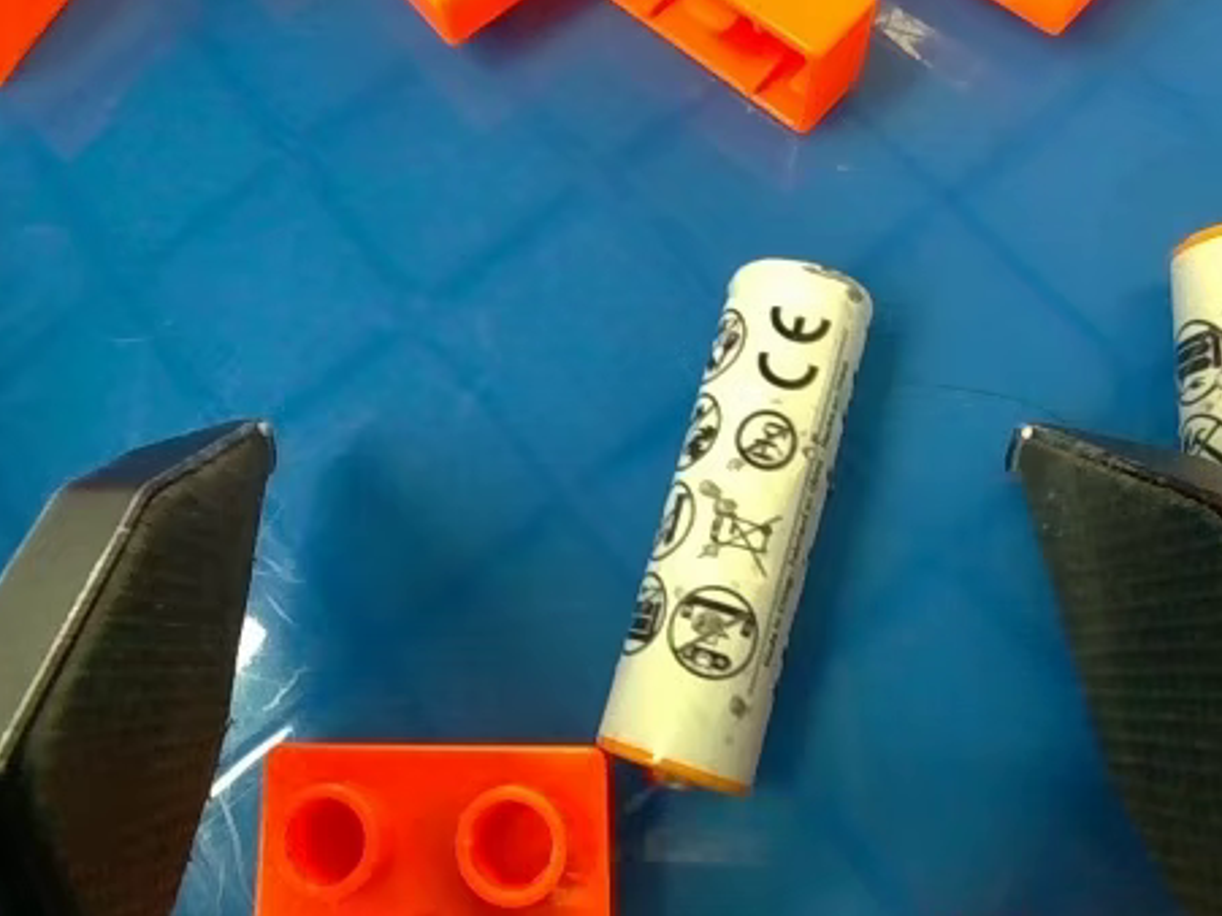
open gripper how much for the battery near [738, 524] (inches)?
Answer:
about 0.6 inches
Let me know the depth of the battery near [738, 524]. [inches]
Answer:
about 3.8 inches
